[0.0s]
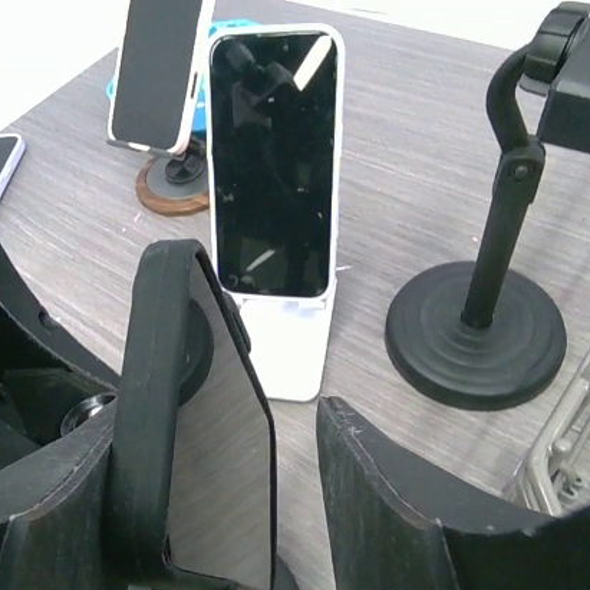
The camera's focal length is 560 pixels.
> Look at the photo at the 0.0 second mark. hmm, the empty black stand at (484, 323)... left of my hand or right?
right
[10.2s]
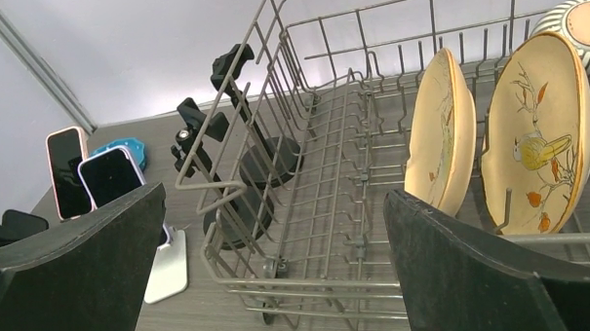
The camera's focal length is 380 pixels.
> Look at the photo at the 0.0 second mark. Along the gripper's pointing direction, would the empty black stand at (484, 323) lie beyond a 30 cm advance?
no
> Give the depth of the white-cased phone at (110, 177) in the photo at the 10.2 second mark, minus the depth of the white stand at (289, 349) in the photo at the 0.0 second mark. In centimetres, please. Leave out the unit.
12.1
